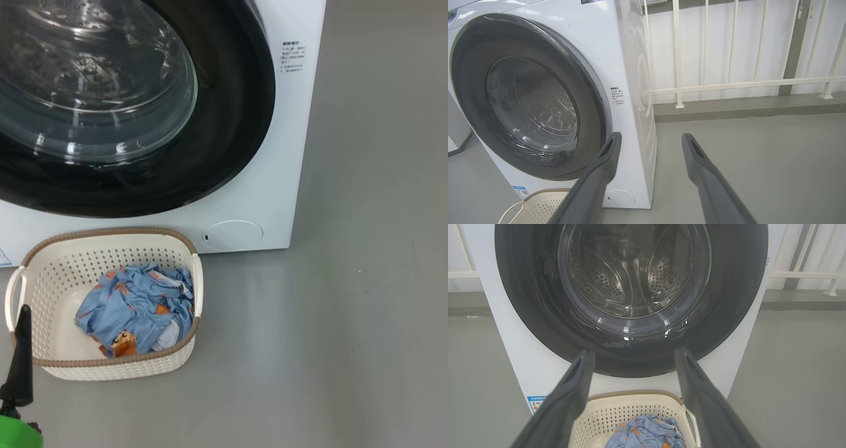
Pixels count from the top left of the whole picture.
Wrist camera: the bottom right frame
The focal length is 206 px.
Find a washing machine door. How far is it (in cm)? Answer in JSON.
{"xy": [739, 256], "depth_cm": 36.6}
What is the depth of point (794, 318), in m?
1.221
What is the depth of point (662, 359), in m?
0.457
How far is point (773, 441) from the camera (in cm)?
55.4
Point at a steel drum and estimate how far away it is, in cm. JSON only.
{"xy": [632, 268], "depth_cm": 43.8}
